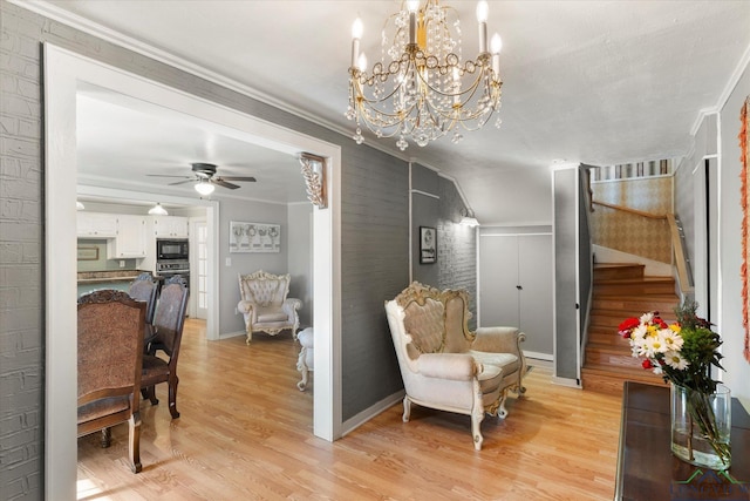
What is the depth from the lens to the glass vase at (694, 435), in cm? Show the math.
Edges: (718, 382), (718, 470)
Real size parallel to the image plane ≈ 27.3 cm
Size in pixels = 470 - 382 = 88 px
Focal length ≈ 390 px
Depth = focal length * real size / size in pixels = 390 * 27.3 / 88 = 121.0 cm
